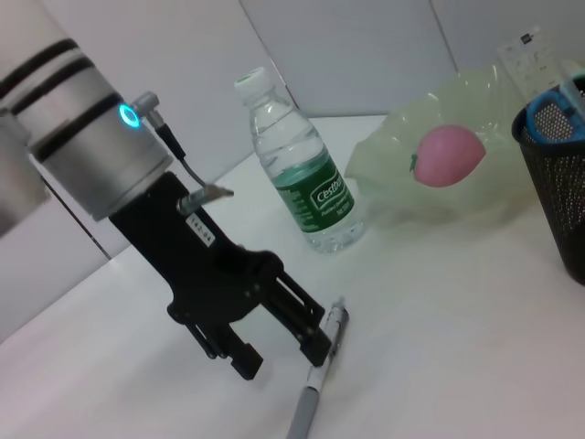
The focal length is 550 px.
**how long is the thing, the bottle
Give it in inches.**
7.1 inches.

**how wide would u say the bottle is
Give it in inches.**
2.3 inches.

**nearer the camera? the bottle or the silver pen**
The silver pen.

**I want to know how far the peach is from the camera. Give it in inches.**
18.3 inches.

